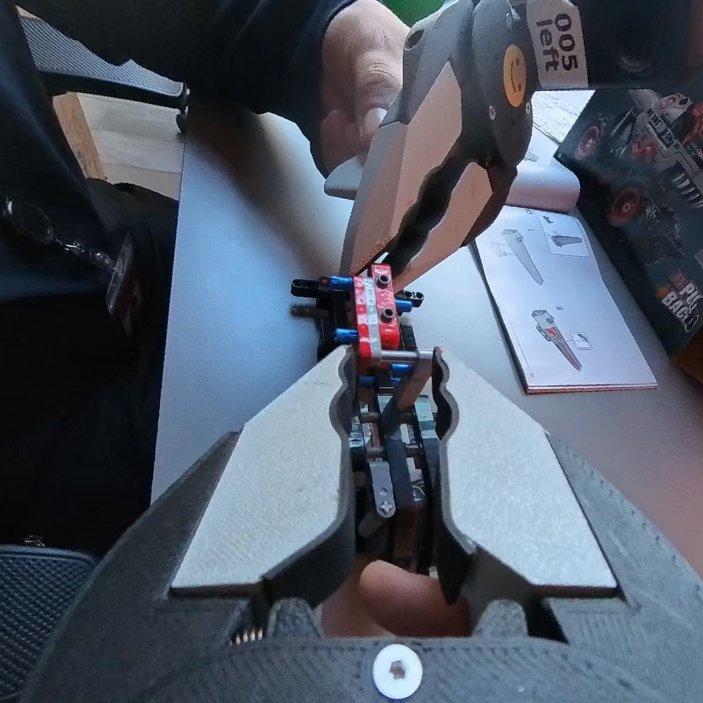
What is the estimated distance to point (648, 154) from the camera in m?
0.343

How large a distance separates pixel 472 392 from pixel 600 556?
5.1 cm

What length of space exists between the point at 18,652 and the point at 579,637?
0.279m

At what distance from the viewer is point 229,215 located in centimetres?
30.6

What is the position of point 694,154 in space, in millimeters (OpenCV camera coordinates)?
(269, -151, 307)

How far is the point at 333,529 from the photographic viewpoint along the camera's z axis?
6.9cm

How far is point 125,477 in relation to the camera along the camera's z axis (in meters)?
0.354

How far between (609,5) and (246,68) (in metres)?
0.223

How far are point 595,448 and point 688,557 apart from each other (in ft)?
0.277

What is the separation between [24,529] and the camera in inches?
13.29

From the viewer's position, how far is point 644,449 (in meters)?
0.264

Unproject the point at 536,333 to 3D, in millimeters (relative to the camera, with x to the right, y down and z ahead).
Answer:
(144, -12, 302)

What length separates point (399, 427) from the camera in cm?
16.0

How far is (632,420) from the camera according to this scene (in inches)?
10.87

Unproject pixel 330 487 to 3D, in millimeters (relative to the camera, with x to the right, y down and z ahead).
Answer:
(-3, 27, 79)

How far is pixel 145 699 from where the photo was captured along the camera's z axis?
0.046 meters
